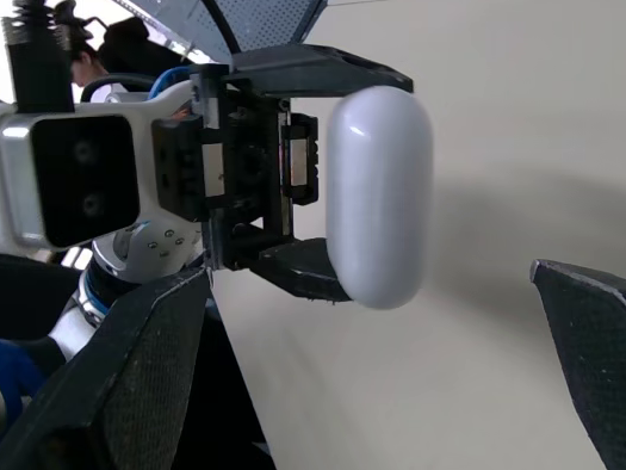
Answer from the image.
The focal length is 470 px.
The depth of the surface at column 277, row 65 exceeds that of the surface at column 345, row 105 by 3 cm.
The case at column 380, row 196 sits 10 cm from the camera.
The estimated distance from the surface at column 409, row 233 to the case at column 380, row 196 is 1 cm.
Comparing how far the surface at column 17, row 376 and the surface at column 172, row 93 are from the camera, the nearer is the surface at column 172, row 93.
The surface at column 409, row 233 sits 11 cm from the camera.
From where the picture was taken, the surface at column 84, row 326 is about 34 cm away.
The surface at column 277, row 65 and the surface at column 345, row 105 are 4 cm apart.
The distance from the camera to the surface at column 309, row 401 is 33 cm.
